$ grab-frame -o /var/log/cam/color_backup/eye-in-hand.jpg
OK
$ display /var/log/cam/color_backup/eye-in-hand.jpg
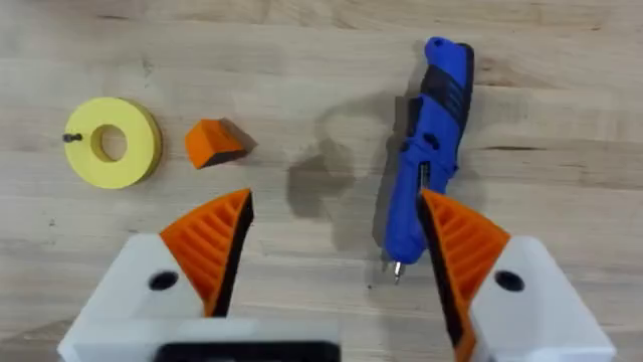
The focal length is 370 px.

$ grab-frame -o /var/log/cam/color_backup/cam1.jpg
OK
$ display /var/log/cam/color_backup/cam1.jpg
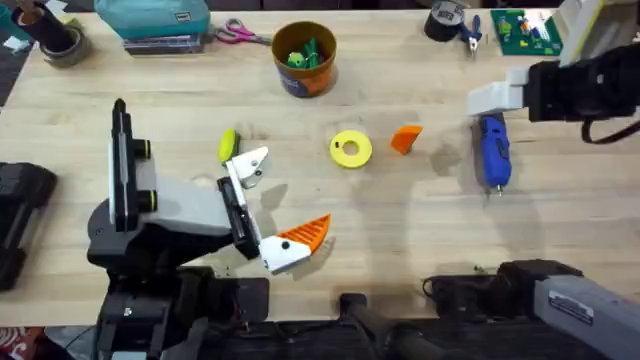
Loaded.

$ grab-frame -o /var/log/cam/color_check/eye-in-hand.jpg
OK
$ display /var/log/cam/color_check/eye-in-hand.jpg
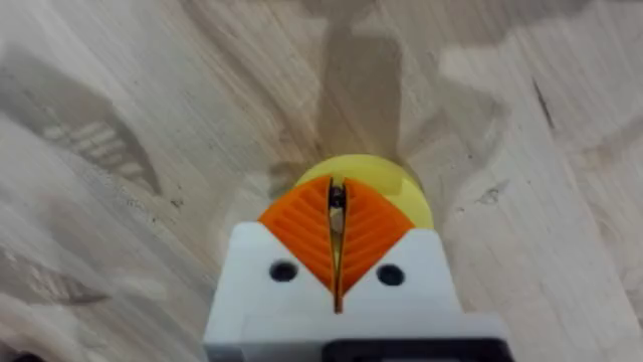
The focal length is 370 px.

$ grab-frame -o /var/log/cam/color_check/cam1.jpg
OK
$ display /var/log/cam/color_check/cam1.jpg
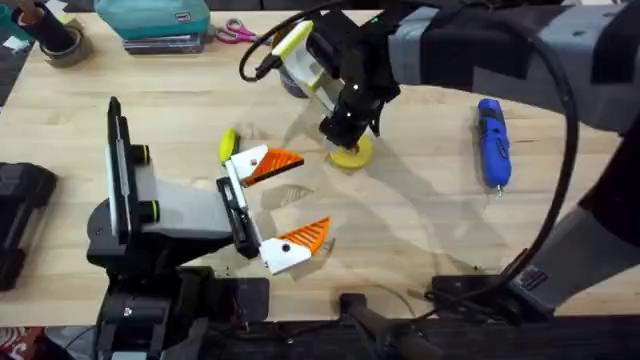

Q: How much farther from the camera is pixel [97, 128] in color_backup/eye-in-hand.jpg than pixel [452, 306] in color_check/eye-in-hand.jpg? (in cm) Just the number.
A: 23.7
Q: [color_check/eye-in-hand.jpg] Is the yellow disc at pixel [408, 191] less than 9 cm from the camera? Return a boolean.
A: False
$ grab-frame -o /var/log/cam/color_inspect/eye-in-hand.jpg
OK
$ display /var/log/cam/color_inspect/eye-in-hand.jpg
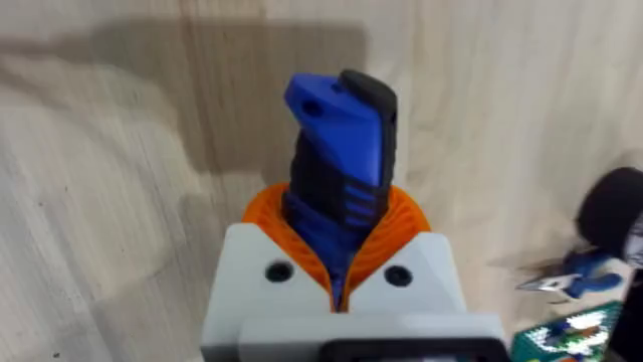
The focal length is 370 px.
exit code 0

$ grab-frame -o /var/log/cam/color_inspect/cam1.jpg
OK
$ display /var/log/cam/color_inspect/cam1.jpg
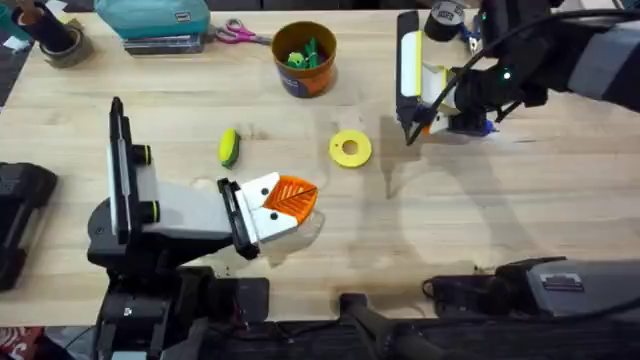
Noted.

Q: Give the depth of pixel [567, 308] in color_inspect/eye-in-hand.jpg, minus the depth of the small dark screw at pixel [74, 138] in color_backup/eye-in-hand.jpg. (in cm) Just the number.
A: 7.1
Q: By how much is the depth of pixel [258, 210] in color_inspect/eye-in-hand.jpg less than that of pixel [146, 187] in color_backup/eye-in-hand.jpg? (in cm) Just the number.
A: 20.7
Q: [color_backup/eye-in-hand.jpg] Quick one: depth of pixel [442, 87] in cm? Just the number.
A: 31.8
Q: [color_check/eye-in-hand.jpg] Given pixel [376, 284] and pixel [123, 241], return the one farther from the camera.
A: pixel [123, 241]
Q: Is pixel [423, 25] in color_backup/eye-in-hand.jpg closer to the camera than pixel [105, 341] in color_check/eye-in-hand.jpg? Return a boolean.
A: False
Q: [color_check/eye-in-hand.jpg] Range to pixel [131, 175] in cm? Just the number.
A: 22.1
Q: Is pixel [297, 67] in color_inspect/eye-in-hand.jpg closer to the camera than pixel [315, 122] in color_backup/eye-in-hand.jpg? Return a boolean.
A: True
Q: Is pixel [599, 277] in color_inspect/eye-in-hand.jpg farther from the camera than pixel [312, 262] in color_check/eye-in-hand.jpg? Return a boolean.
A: True
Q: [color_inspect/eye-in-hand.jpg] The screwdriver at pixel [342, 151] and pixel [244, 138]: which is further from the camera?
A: pixel [244, 138]
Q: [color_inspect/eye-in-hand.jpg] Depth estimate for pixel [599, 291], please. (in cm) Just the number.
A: 39.5
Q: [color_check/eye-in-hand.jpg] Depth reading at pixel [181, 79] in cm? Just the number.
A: 19.6
